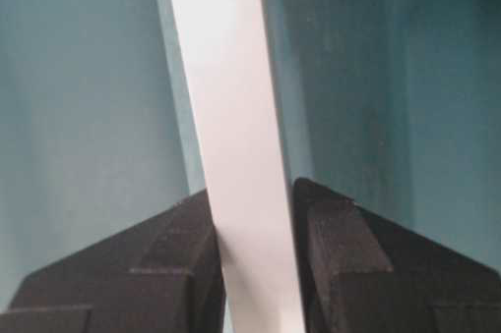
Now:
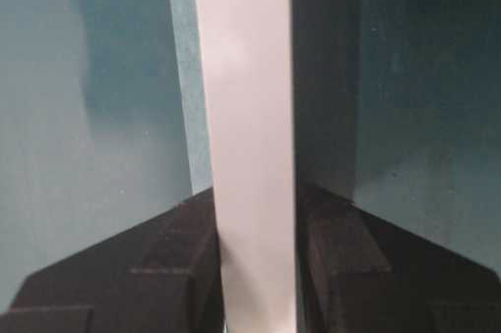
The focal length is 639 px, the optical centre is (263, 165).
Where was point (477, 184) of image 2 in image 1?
[402, 134]
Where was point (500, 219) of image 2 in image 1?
[424, 163]
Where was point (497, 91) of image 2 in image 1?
[405, 59]
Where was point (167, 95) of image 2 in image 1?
[160, 78]
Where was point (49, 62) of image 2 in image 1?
[74, 58]
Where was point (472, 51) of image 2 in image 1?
[381, 29]
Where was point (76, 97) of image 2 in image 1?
[94, 84]
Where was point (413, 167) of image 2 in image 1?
[350, 124]
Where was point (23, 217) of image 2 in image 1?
[56, 184]
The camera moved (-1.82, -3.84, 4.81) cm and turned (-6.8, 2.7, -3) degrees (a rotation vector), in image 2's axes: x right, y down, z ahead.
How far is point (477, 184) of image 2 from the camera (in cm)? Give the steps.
Match in image 1: (402, 134)
Lens distortion: small
Corrected for the turn = (402, 134) rotated by (6.8, -2.7, 3) degrees = (376, 64)
Parallax in y = 64 − 184 = -120 px
Pixels from centre = 64 − 165 = -101 px
Depth = (focal length × move down − pixels from centre × move ahead) ÷ parallax = (639 × (-3.84) − (-101) × 4.81) ÷ (-120) = (-2453.76 − (-485.81)) ÷ (-120) = -1967.95 ÷ (-120) = 16.4 cm
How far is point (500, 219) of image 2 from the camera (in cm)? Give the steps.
Match in image 1: (424, 163)
Lens distortion: small
Corrected for the turn = (424, 163) rotated by (6.8, -2.7, 3) degrees = (395, 95)
Parallax in y = 95 − 219 = -124 px
Pixels from centre = 95 − 165 = -70 px
Depth = (focal length × move down − pixels from centre × move ahead) ÷ parallax = (639 × (-3.84) − (-70) × 4.81) ÷ (-124) = (-2453.76 − (-336.7)) ÷ (-124) = -2117.06 ÷ (-124) = 17.1 cm
